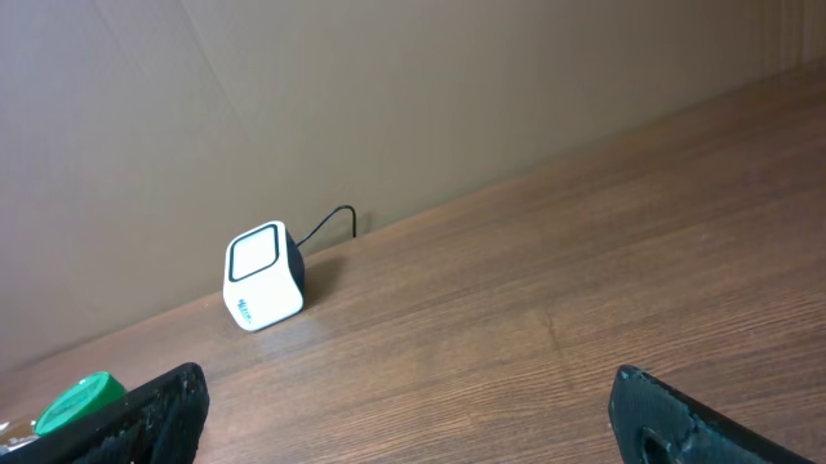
Set the gripper width for the rounded white scanner: how wide is it, in cm? 10.3 cm
What's nearer the camera in this picture, the rounded white scanner or the green lid? The green lid
How much distance lies between the rounded white scanner at (265, 263) and the green lid at (98, 388), point to point, in cm? 20.5 cm
